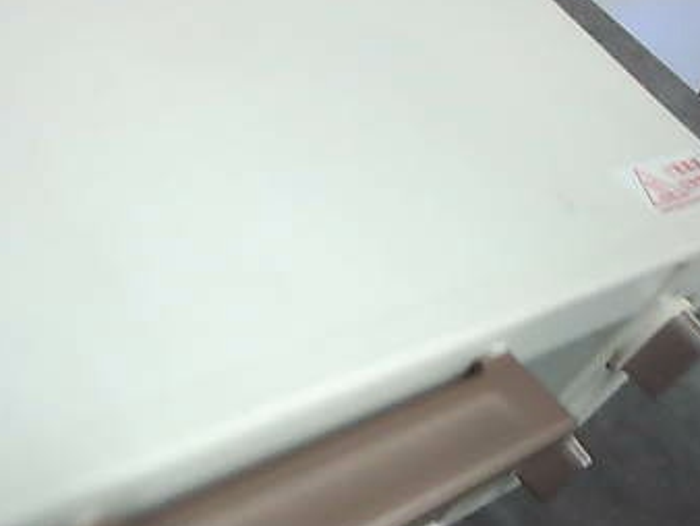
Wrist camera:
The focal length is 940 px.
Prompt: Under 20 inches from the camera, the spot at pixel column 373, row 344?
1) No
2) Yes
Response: 2

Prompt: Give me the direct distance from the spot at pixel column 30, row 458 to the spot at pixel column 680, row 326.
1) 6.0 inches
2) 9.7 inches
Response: 2

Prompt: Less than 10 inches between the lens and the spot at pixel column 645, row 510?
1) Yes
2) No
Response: 2

